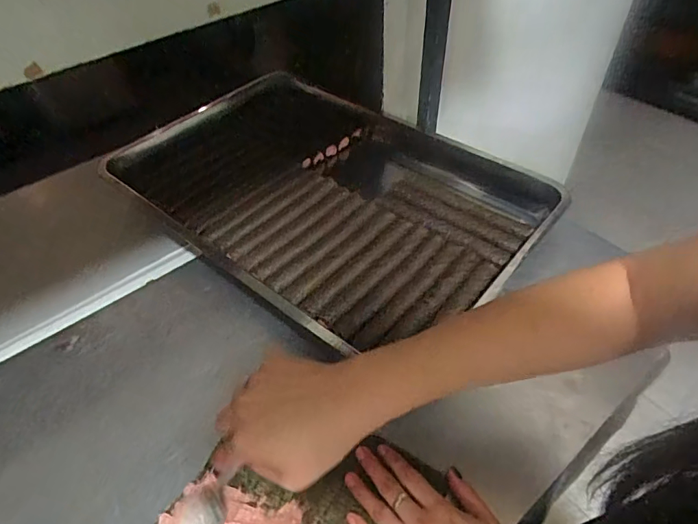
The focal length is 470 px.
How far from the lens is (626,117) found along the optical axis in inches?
53.05

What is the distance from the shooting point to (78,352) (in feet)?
1.793

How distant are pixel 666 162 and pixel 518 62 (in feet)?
2.447

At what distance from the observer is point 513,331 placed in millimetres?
330

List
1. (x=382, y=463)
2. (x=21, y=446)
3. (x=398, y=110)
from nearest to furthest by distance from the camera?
(x=382, y=463) → (x=21, y=446) → (x=398, y=110)

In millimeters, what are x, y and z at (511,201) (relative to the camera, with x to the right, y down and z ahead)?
(230, -85, 664)

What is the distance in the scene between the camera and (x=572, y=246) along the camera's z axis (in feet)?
2.021

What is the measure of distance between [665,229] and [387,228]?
1.416 metres

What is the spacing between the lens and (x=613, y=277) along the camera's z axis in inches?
12.86

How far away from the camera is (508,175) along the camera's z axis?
667 mm

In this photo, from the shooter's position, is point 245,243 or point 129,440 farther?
point 245,243

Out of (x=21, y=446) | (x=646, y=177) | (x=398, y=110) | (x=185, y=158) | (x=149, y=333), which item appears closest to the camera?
(x=21, y=446)

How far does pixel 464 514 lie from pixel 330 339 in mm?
200

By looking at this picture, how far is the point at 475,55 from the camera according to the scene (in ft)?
3.259

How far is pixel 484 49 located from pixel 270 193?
0.608 metres

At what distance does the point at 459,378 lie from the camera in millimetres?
326

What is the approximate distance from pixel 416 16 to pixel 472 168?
25.4 cm

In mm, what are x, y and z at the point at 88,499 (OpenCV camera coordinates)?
(-245, 224, 441)

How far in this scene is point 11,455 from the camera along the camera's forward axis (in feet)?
1.552

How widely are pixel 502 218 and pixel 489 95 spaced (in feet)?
2.102

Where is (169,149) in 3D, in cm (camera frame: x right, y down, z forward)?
(-28.2, -17.7, 73.4)

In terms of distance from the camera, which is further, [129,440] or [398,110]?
[398,110]

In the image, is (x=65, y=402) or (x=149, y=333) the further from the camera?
(x=149, y=333)
